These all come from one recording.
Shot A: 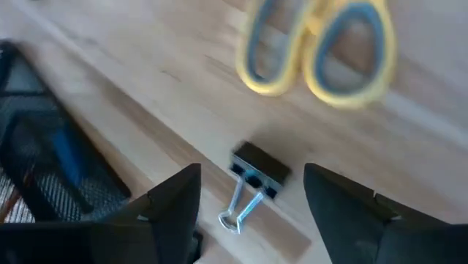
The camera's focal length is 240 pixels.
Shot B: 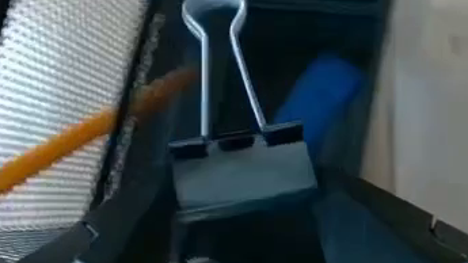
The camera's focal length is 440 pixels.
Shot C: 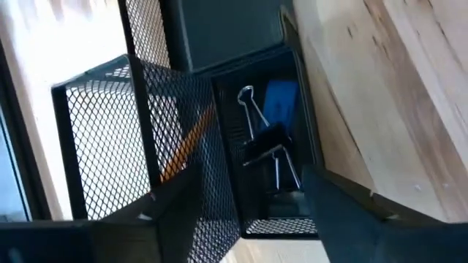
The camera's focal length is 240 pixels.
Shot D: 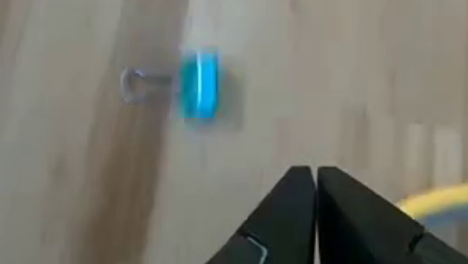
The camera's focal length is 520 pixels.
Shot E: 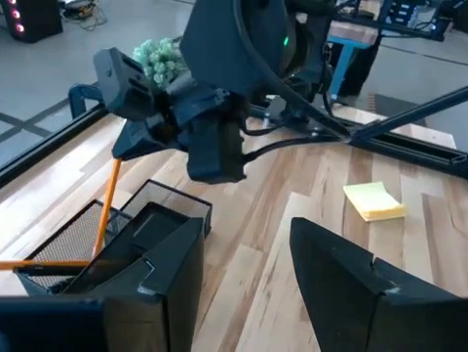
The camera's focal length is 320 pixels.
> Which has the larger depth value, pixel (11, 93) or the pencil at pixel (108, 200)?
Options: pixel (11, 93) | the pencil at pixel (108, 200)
pixel (11, 93)
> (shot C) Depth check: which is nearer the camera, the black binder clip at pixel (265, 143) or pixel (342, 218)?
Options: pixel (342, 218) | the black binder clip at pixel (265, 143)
pixel (342, 218)
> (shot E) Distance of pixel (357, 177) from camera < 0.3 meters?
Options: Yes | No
No
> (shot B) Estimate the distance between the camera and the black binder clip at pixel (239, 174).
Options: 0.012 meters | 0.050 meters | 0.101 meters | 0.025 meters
0.101 meters
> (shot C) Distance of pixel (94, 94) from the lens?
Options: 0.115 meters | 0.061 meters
0.115 meters
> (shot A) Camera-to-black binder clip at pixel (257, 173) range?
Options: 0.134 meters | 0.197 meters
0.134 meters
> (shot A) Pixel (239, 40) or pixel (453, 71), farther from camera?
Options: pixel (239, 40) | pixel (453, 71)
pixel (239, 40)
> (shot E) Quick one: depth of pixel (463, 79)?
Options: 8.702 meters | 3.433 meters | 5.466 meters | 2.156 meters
3.433 meters
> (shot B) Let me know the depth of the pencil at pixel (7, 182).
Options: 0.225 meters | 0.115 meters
0.115 meters
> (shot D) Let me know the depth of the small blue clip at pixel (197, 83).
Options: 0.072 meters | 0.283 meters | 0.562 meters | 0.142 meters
0.142 meters
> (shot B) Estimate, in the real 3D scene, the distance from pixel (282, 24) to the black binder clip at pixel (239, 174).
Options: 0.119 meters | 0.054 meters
0.119 meters
